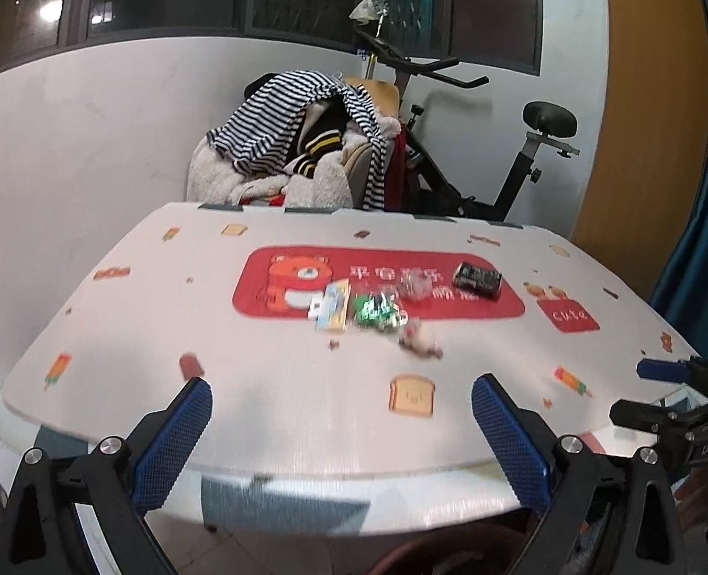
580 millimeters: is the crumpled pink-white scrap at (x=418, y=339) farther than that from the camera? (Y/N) N
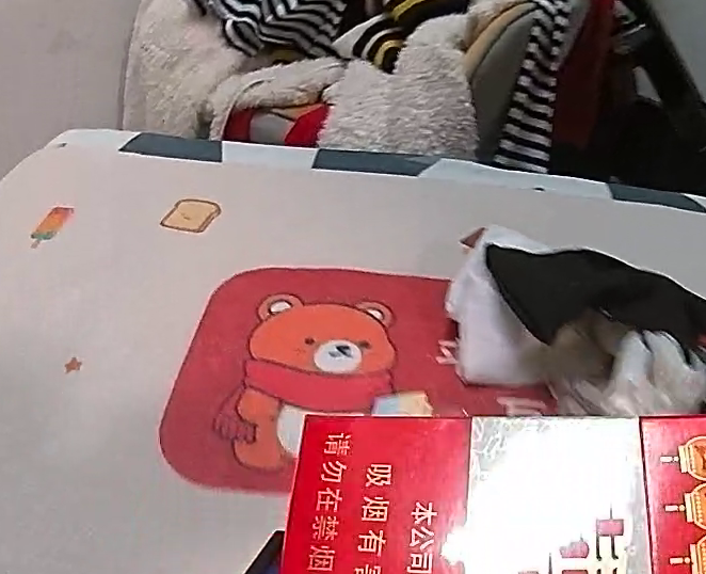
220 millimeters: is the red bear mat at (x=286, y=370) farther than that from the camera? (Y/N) Y
